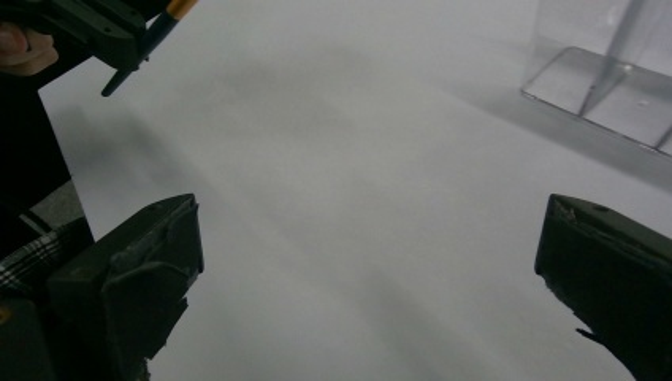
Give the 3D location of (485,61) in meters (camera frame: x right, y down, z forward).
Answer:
(0.115, -0.099, 0.263)

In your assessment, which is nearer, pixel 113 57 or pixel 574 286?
pixel 574 286

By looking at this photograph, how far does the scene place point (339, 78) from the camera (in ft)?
0.974

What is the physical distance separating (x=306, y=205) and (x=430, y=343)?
0.115 metres

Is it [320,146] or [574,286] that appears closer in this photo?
[574,286]

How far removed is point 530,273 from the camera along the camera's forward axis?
7.01 inches

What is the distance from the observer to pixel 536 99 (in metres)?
0.232

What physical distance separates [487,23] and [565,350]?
0.815 feet

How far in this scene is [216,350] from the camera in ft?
0.660

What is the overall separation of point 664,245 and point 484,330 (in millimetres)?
123

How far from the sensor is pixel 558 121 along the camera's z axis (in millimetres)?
219

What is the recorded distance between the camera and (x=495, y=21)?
283 mm

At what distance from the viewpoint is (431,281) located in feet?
0.620

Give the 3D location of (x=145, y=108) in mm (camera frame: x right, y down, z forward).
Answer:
(-194, -83, 350)

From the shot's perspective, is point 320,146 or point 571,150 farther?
point 320,146

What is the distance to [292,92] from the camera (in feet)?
0.996

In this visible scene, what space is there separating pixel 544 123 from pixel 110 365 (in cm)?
24.9

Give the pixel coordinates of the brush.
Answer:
(168, 15)
